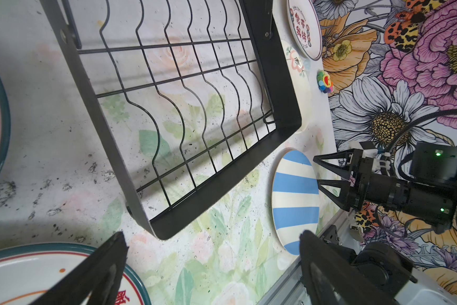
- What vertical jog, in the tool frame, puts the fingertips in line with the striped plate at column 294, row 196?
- down by 19.1 cm
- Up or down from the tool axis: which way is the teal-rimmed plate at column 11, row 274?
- down
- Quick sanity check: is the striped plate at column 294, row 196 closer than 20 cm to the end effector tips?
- no
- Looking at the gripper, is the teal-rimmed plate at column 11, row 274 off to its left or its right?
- left
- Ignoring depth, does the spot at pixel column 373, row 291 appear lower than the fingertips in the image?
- yes
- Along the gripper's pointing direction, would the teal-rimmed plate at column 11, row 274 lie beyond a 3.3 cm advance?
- no
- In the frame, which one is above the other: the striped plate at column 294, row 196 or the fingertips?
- the striped plate at column 294, row 196
